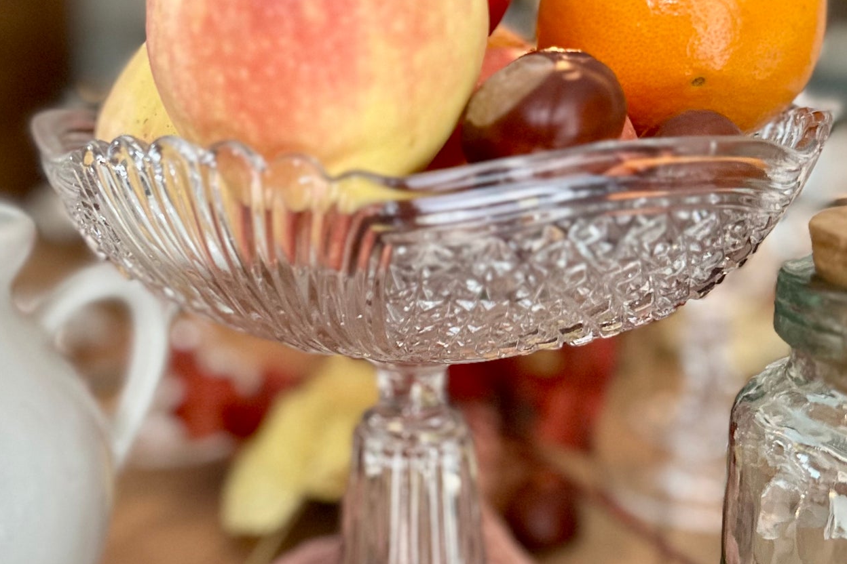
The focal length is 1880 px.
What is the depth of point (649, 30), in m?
0.490
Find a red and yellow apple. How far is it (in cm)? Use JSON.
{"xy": [320, 22], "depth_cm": 43.7}
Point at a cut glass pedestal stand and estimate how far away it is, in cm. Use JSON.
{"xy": [415, 327], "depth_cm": 45.8}
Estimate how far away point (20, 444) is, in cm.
50.5
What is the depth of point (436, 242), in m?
0.430
